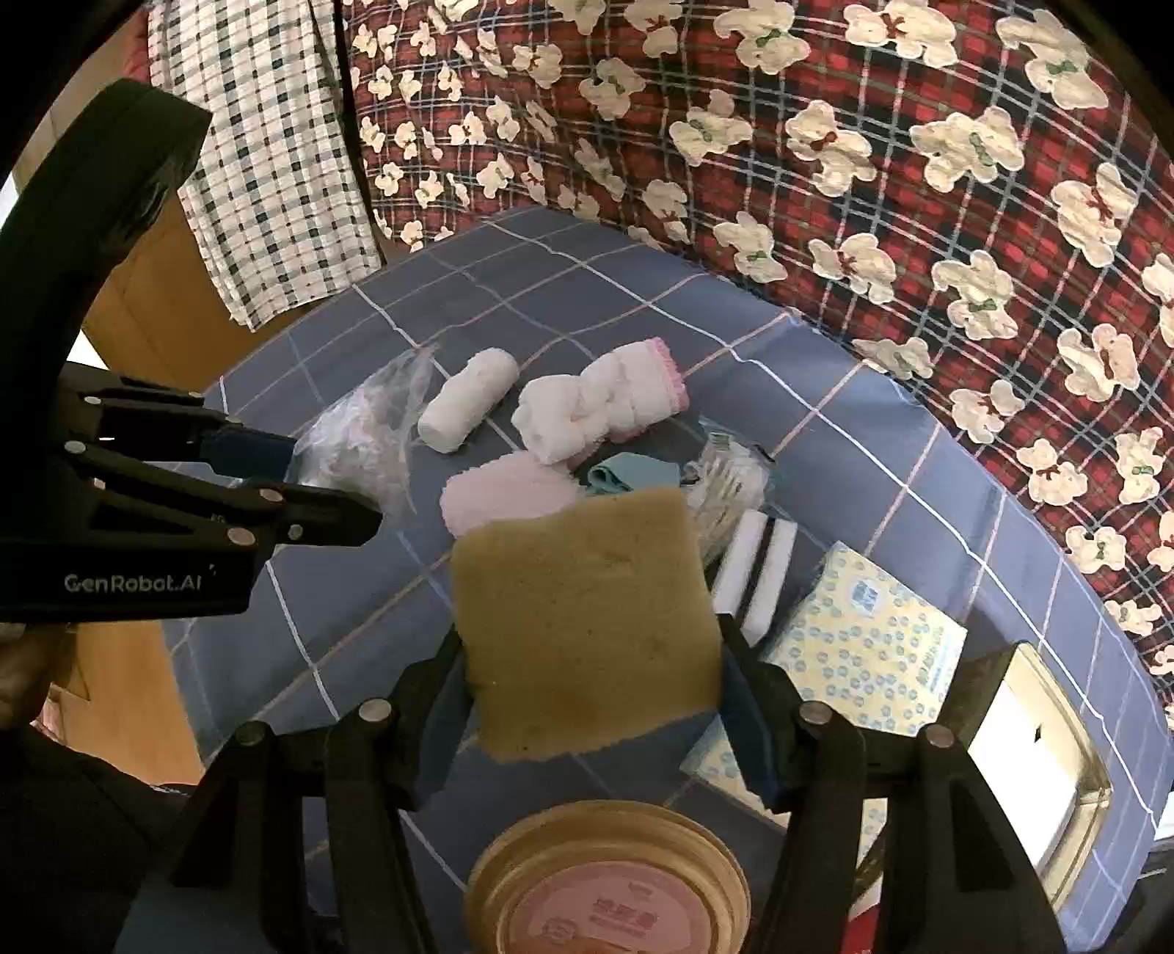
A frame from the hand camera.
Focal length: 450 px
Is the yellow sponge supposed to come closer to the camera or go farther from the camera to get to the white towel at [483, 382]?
farther
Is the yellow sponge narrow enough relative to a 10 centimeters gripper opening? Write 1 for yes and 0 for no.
1
